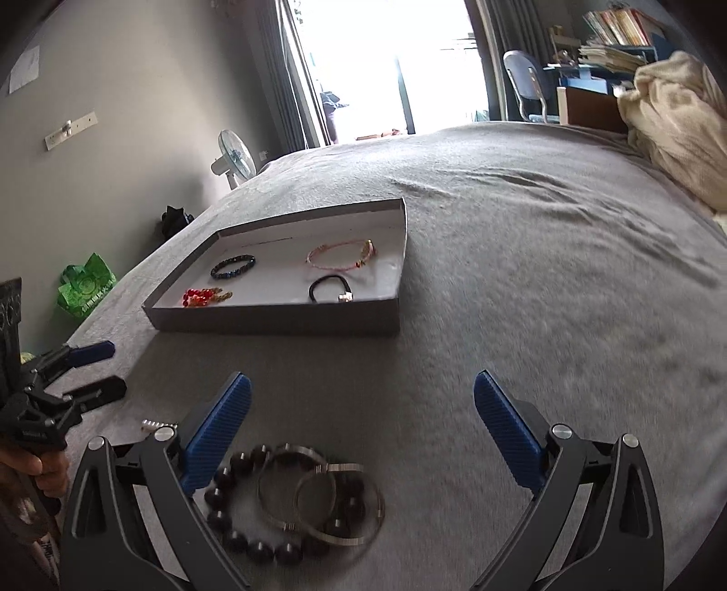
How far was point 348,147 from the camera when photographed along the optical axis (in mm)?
874

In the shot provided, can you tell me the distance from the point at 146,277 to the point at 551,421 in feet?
1.996

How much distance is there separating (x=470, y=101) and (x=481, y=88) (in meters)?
0.175

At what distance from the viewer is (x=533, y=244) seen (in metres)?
0.249

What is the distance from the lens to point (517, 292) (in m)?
0.205

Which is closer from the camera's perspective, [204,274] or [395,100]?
[204,274]

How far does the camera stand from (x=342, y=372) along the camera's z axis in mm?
188

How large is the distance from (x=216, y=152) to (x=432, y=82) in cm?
196.3

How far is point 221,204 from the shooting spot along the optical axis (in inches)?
26.76

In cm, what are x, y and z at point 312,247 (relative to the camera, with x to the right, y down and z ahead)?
(-6.0, -6.4, 34.5)

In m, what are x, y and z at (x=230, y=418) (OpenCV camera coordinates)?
(-0.047, 0.044, 0.088)

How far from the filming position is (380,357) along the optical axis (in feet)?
0.628

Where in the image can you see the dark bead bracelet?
(223,517)

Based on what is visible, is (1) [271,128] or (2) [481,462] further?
(1) [271,128]

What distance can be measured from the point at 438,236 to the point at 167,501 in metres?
0.319

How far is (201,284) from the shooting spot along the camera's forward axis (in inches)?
13.23

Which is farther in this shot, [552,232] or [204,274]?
[204,274]

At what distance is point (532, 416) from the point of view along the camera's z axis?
0.074 meters
